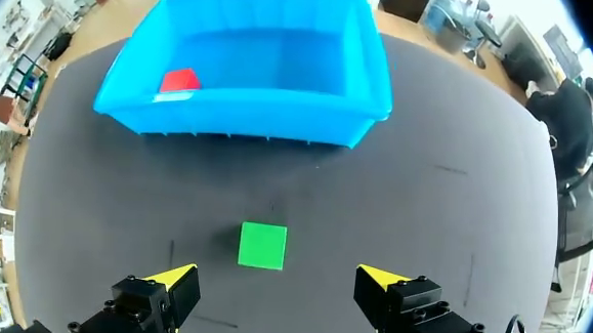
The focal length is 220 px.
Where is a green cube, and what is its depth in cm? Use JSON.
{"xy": [261, 244], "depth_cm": 14.0}
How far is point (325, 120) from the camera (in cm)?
13.6
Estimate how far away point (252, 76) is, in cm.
19.3
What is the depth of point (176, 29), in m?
0.187
